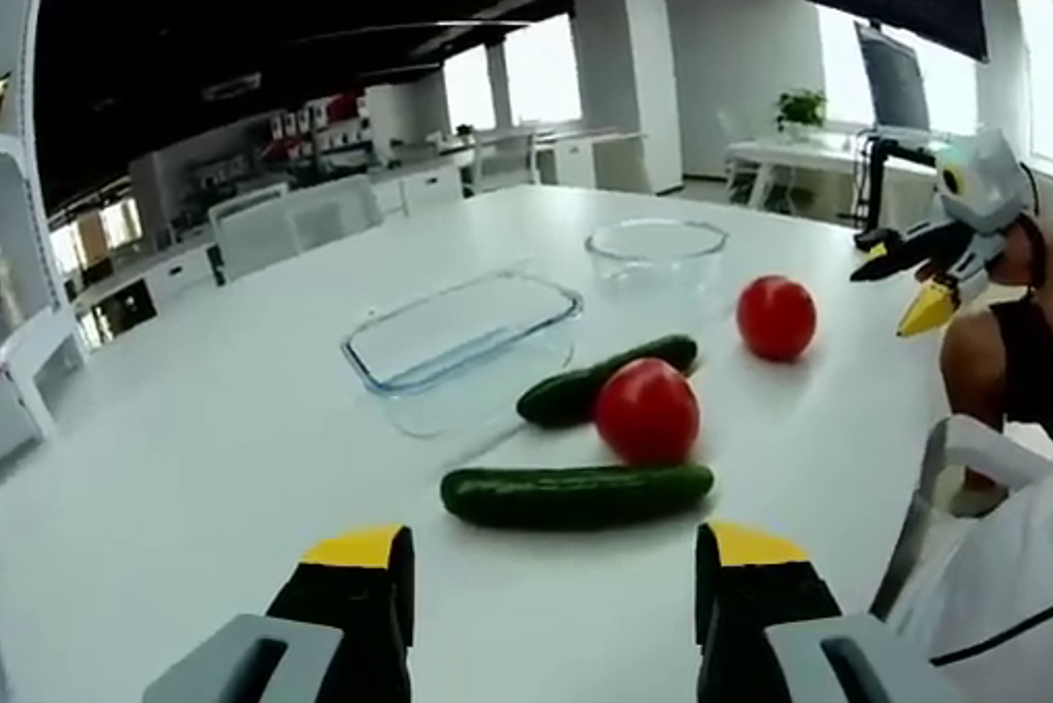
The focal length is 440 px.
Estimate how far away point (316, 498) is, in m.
0.262
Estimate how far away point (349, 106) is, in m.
5.715
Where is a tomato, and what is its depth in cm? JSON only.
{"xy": [647, 409], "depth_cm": 24.9}
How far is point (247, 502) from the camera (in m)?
0.255
